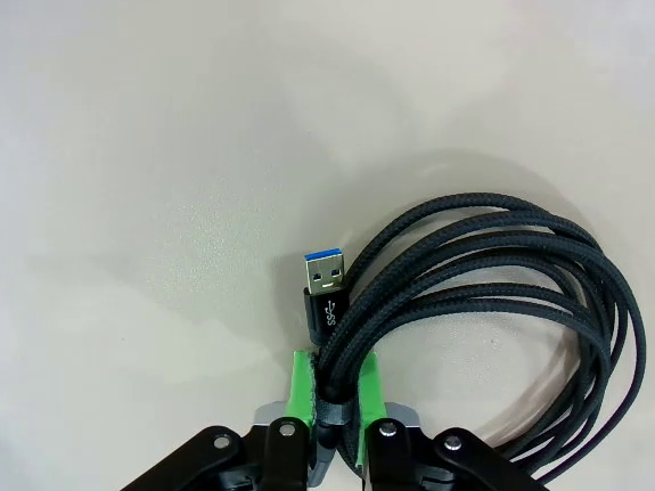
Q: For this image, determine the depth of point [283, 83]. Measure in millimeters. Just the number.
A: 122
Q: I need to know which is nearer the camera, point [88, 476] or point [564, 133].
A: point [564, 133]
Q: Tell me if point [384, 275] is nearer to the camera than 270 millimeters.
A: yep
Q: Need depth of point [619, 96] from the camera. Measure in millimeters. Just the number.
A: 115
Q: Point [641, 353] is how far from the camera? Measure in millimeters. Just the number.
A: 135
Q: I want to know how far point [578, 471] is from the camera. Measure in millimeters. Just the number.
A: 173
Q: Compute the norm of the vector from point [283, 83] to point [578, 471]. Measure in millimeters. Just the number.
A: 237
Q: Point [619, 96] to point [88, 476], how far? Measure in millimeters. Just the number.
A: 325
